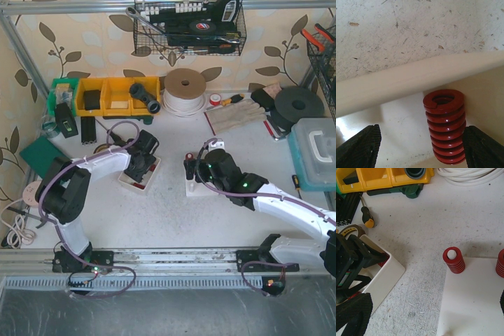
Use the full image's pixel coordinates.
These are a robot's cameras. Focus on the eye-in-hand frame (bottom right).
(1) After a 0.13 metres push forward along its pointing axis, is the end effector still shy of the flat white base plate at x=479, y=304? Reply YES or NO.
Solution: NO
(2) Is the flat white base plate at x=479, y=304 leftwards compared to the claw? Reply YES or NO.
Solution: NO
